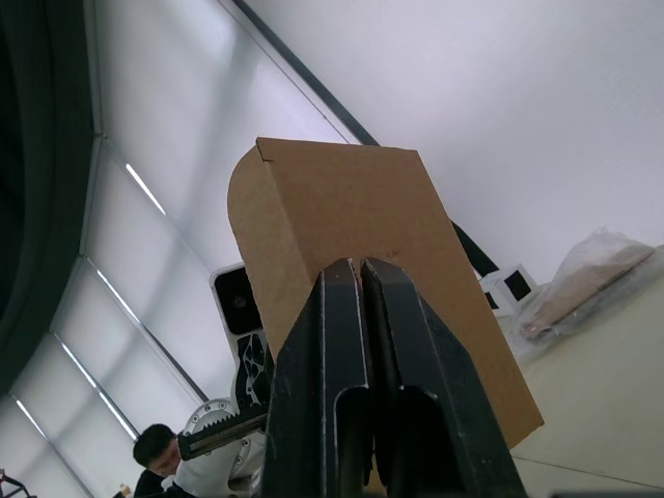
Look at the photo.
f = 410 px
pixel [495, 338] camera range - 138 mm
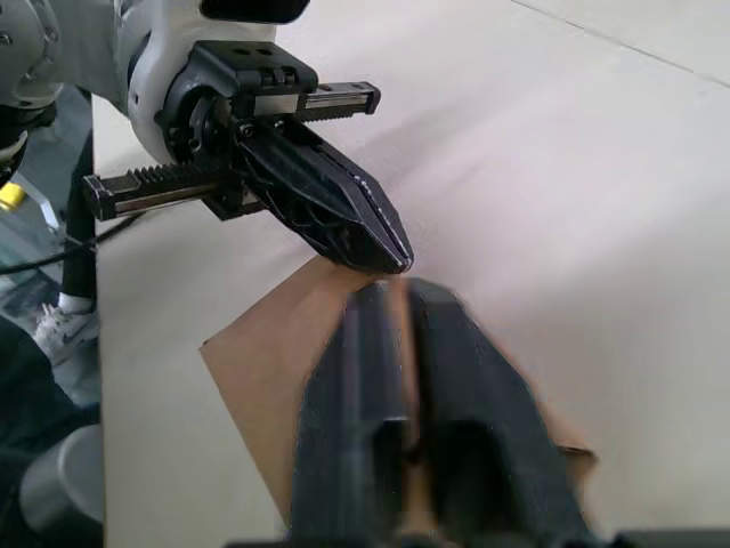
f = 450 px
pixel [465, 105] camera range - 271 mm
